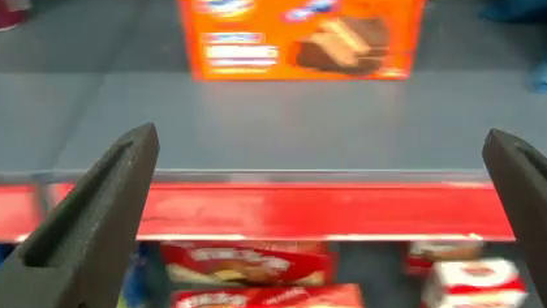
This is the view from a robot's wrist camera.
How far away does the orange box @ (298,9) sit from the point where this was shot? In meters, please.

0.320m

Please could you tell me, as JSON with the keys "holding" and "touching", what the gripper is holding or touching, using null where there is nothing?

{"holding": null, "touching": null}

Estimate how far from the lens the point at (446,261) is. In meters, please.

0.523m

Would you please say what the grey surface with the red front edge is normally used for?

Displaying or storing products

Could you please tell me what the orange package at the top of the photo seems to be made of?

Thin cardboard

